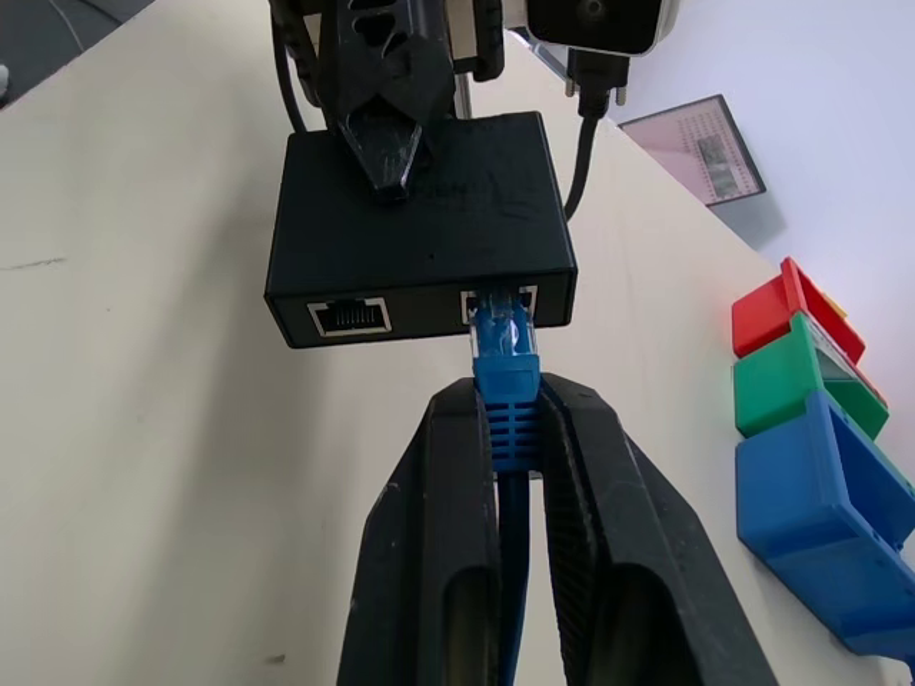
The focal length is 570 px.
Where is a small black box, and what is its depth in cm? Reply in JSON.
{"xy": [363, 270], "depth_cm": 10.6}
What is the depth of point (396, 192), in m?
0.112
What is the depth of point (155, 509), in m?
0.175
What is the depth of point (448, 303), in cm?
11.2
